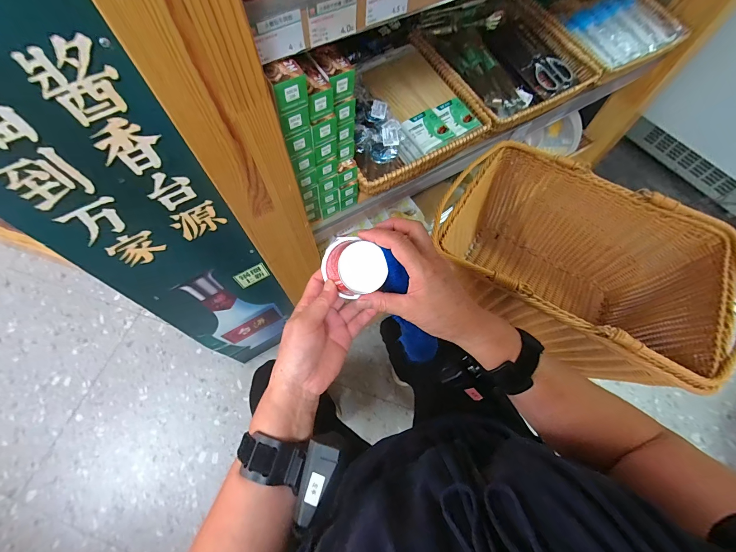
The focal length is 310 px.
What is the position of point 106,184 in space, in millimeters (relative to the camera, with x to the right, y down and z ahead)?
(-299, -105, 356)

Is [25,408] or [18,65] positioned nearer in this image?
[18,65]

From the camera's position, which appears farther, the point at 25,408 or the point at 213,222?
the point at 25,408

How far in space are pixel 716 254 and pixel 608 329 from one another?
343 mm

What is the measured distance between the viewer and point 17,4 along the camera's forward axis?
0.226m

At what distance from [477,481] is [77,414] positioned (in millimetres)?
1363

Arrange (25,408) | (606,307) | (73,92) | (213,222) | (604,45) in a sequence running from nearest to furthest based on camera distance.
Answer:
(73,92), (213,222), (606,307), (604,45), (25,408)

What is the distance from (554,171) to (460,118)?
0.235m

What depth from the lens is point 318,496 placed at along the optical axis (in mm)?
263

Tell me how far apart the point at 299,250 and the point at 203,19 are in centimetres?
39.6

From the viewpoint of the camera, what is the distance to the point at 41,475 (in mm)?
969

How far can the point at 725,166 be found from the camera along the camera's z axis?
1.158m

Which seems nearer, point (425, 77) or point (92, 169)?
point (92, 169)

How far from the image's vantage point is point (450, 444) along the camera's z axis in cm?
31.9

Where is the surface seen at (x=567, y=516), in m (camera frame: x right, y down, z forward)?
(0.120, 0.145, 0.188)

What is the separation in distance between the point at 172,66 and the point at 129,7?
4.4 centimetres

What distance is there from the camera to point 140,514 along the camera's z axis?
93.2 centimetres

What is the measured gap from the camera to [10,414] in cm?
103.6

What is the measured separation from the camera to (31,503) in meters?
0.946

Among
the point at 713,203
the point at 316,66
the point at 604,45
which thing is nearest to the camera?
the point at 316,66

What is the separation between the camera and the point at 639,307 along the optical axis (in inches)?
26.31

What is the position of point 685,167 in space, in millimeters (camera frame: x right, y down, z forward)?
(1660, -566, 1629)

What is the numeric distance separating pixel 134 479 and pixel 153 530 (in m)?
0.159
